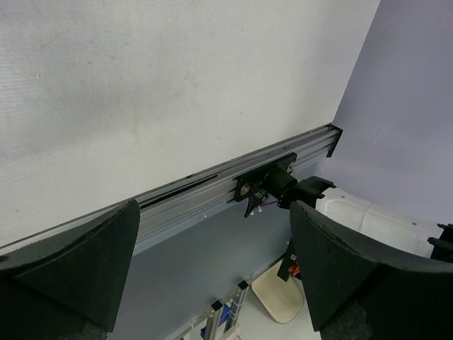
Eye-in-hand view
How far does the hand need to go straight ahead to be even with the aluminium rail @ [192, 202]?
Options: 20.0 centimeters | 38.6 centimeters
20.0 centimeters
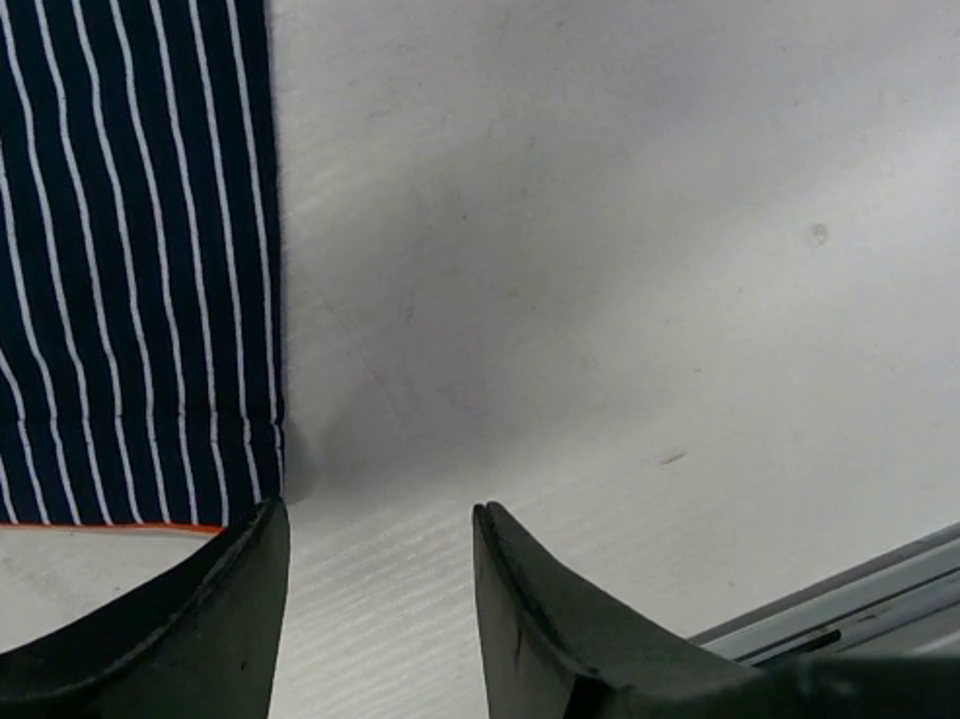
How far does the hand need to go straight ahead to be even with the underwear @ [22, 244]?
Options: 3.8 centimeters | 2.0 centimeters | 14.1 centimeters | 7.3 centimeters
3.8 centimeters
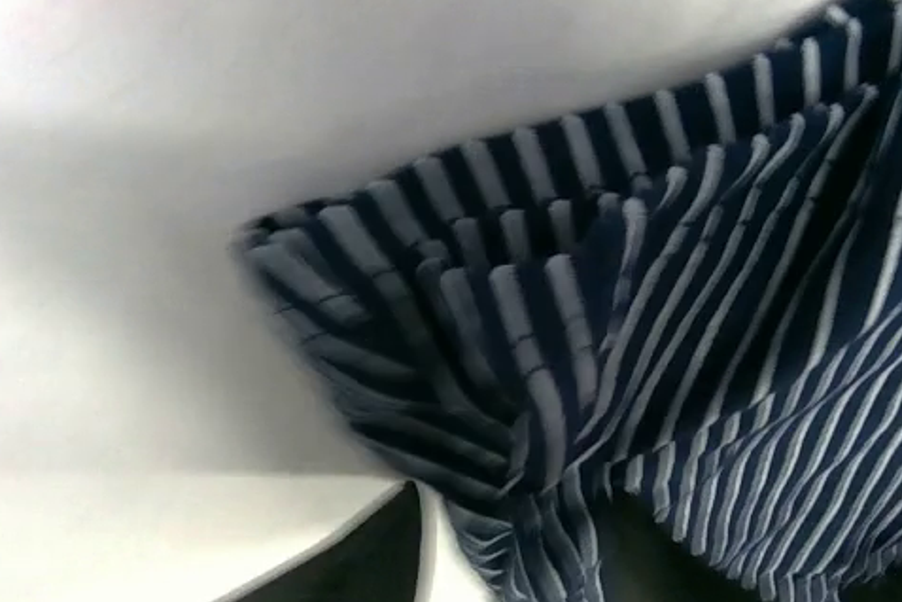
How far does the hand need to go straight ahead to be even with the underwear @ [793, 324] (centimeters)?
1.0 centimeters
